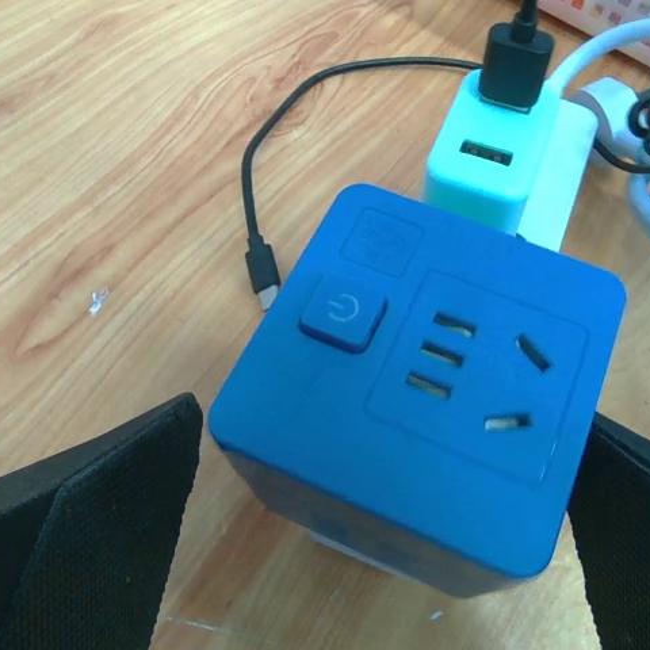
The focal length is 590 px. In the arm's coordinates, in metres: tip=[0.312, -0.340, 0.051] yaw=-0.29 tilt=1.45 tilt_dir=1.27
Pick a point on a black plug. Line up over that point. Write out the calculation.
Black plug: pixel (522, 46)
Spot straight below the gripper: (371, 403)
Gap right in the picture ≈ 0.025 m
Gap up in the picture ≈ 0.065 m
Picture right, in the arm's axes = (cos(yaw), sin(yaw)) = (cos(-0.29), sin(-0.29)) = (0.958, -0.286)
Picture up, in the arm's axes = (-sin(yaw), cos(yaw)) = (0.286, 0.958)
Move = gap right × picture right + gap up × picture up = 0.025 × (0.958, -0.286) + 0.065 × (0.286, 0.958) = (0.043, 0.055) m
Target = tip + move = (0.312, -0.340) + (0.043, 0.055) = (0.355, -0.285) m
Distance to move = √(0.043² + 0.055²) = 0.070 m
Lined up to begin with (within 0.02 m)? 0.070 ≥ 0.02, so no
